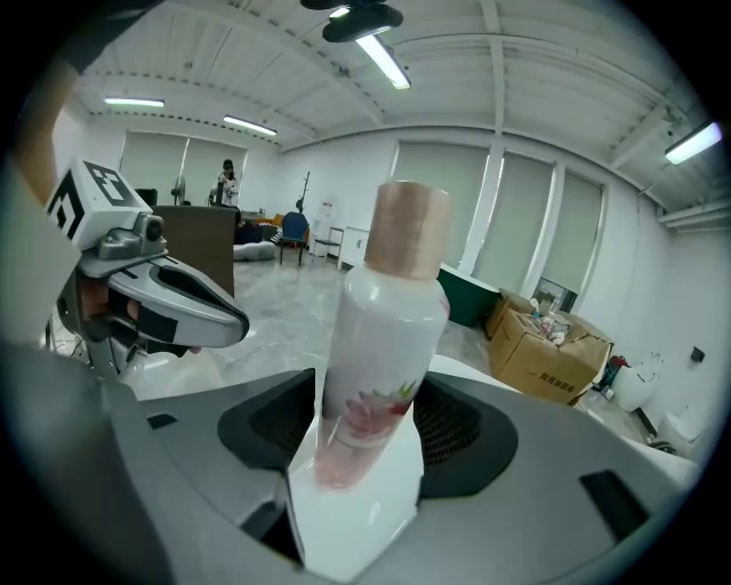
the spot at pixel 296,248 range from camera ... 3.69 metres
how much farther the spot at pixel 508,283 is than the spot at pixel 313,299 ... 0.34 metres
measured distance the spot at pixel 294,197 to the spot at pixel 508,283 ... 4.87 metres
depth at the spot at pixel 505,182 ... 1.77 metres
